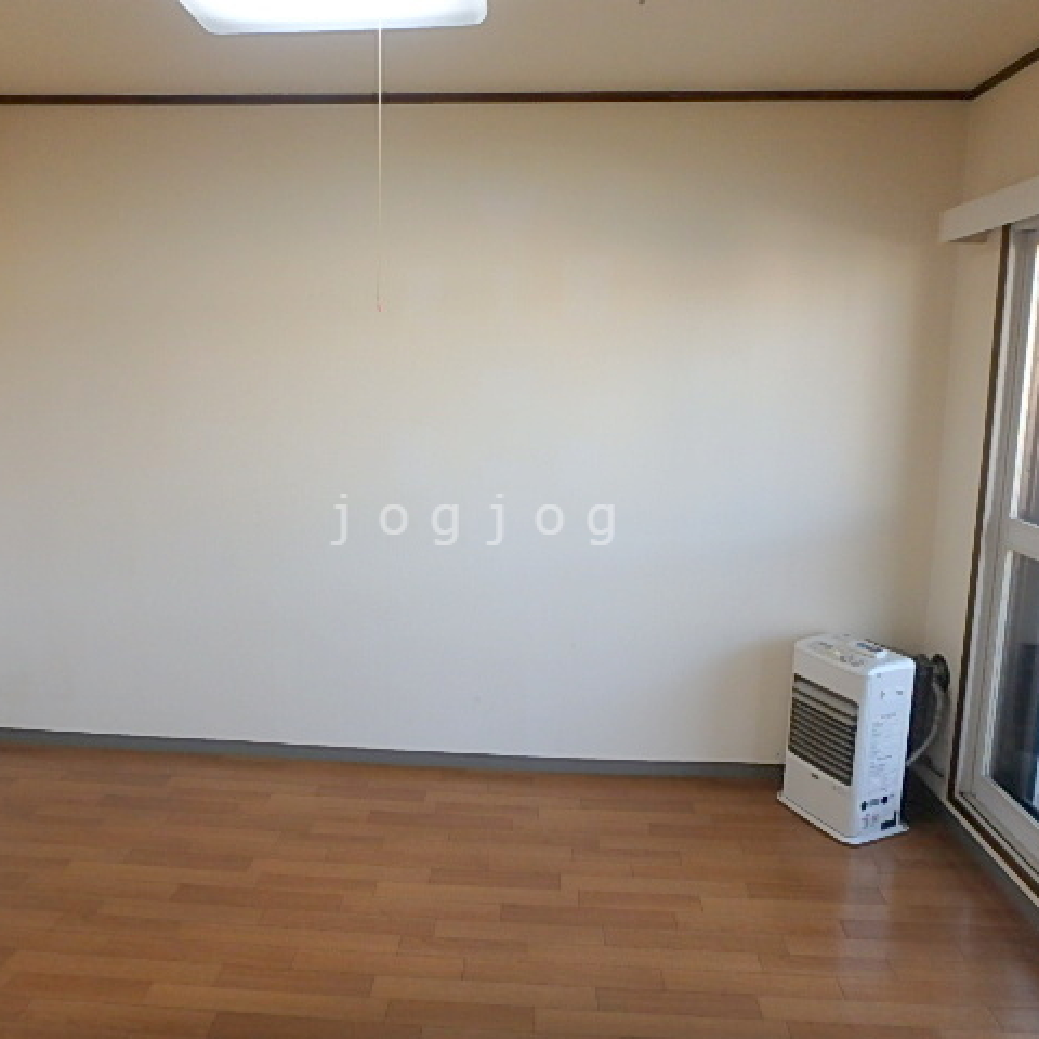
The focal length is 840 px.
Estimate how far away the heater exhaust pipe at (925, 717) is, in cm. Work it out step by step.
Opposite edges: (921, 654), (914, 766)
Real size ≈ 37.9 cm
Apparent size = √((921 - 914)² + (766 - 654)²) = 112 px
Distance = focal length · real size / apparent size = 840 · 37.9 / 112 = 284.2 cm
